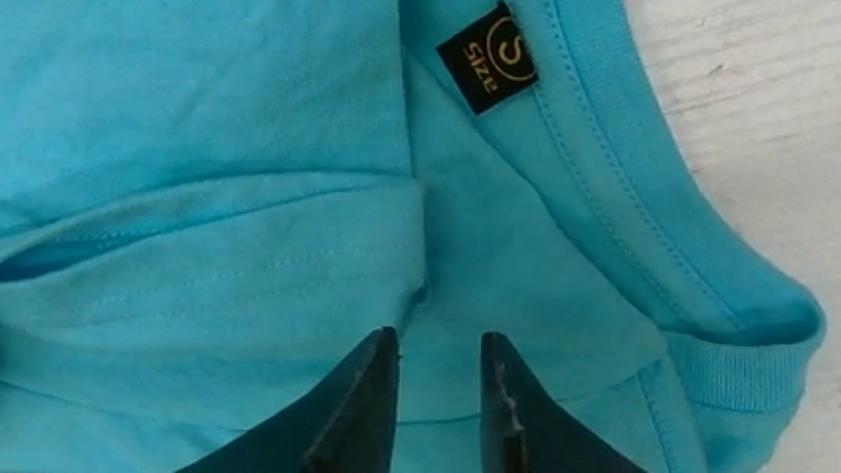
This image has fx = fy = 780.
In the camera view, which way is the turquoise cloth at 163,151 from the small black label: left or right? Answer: left
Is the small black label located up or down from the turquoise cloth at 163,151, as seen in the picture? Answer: up
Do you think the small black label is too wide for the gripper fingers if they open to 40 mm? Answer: No
